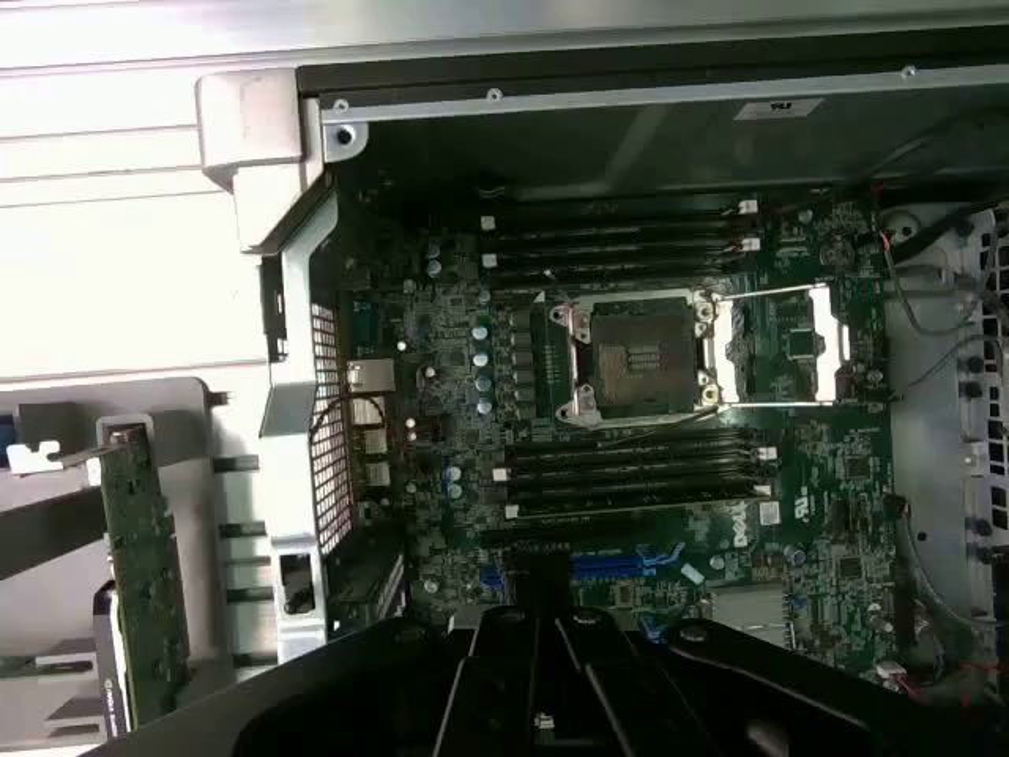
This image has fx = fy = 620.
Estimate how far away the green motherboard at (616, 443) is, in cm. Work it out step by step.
Actual size ≈ 23.2 cm
Edges: (608, 202), (623, 609)
Apparent size = √((623 - 608)² + (609 - 202)²) = 407 px
Depth = focal length · actual size / apparent size = 620 · 23.2 / 407 = 35.3 cm
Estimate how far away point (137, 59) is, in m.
0.362
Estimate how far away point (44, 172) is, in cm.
36.3
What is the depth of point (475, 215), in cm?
34.3
